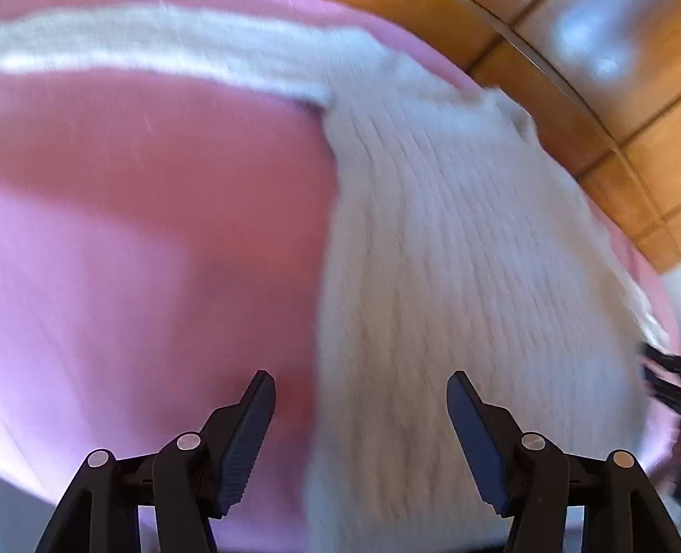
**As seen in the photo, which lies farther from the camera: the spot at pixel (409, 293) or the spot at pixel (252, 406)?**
the spot at pixel (409, 293)

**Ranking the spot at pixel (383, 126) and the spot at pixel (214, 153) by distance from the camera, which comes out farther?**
the spot at pixel (383, 126)

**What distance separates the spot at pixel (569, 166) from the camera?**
approximately 22.5 inches

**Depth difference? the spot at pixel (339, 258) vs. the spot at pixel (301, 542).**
approximately 2.6 inches

